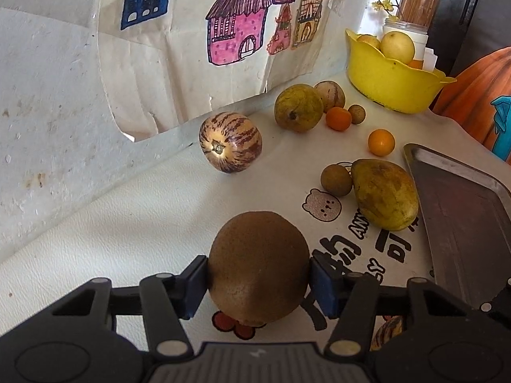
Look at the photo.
**Question:** Is the round brown fruit located at x=230, y=141 narrow enough for a 100 millimeters grip?
[a] Yes
[b] No
**Answer:** a

**Question:** Camera-relative depth: does the yellow bowl located at x=405, y=89 move closer or farther to get to the round brown fruit located at x=230, y=141?
[a] closer
[b] farther
**Answer:** a

**Question:** In this wrist-camera image, is the yellow bowl located at x=405, y=89 closer to the camera than the metal tray located at x=479, y=237 or farther from it?
[a] closer
[b] farther
**Answer:** b

**Question:** The metal tray located at x=479, y=237: which way does the round brown fruit located at x=230, y=141 have to move to get there, right or left?
[a] right
[b] left
**Answer:** a

**Question:** In the photo, is the yellow bowl located at x=405, y=89 further right or further left than the round brown fruit located at x=230, y=141?
[a] right
[b] left
**Answer:** a

**Question:** In the image, should the round brown fruit located at x=230, y=141 move up or down to reach the metal tray located at x=479, y=237?
[a] up
[b] down
**Answer:** b

